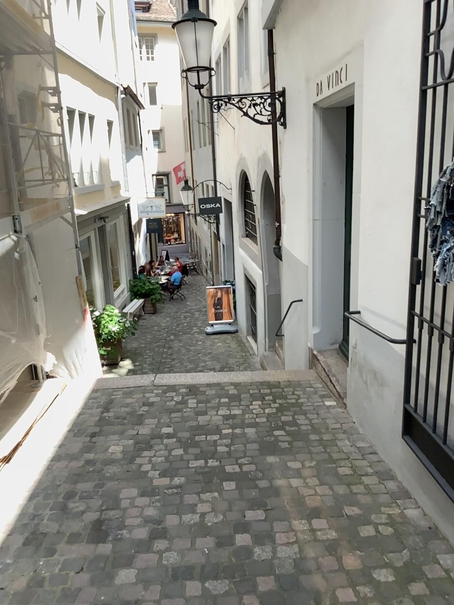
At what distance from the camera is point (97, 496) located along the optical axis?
9.37ft

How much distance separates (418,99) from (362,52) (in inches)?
41.0

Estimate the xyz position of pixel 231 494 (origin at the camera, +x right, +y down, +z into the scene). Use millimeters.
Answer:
(21, 1076, 2811)

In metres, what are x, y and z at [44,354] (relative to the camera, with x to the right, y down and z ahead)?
(-1.68, 0.49, 4.64)

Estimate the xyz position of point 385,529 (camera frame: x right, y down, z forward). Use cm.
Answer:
(76, 110, 243)

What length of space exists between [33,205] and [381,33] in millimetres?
3403

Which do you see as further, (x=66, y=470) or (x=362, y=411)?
(x=362, y=411)

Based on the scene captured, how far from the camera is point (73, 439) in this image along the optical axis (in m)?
3.66

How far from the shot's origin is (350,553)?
226cm

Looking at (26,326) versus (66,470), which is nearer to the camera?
(66,470)

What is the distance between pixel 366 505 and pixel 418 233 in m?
1.42

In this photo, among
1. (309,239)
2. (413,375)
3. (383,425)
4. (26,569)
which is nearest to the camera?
(26,569)

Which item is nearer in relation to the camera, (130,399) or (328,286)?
(130,399)

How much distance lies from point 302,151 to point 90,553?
3.96 meters

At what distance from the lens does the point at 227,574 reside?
2.15 metres

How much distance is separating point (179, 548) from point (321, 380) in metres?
2.73

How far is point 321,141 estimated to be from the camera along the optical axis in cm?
469

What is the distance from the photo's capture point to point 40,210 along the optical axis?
4945mm

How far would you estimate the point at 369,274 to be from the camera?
323 cm

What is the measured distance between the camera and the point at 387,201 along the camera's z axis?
9.26ft

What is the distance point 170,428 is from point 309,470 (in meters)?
1.20

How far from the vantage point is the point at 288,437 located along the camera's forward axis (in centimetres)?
354

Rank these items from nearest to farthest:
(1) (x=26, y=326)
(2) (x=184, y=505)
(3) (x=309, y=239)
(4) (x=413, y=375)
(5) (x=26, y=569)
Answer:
(5) (x=26, y=569) < (4) (x=413, y=375) < (2) (x=184, y=505) < (1) (x=26, y=326) < (3) (x=309, y=239)
